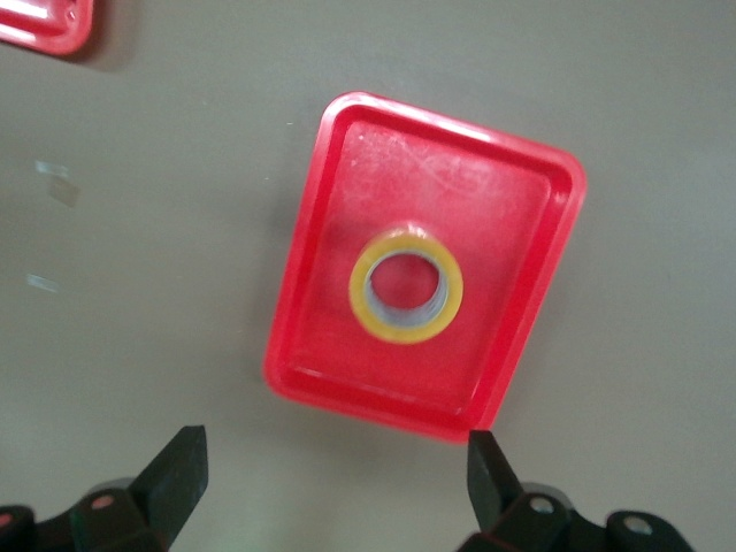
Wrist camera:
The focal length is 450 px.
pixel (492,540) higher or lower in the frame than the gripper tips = Lower.
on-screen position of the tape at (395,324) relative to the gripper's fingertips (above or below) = Above.
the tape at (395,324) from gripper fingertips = 30.0 cm.
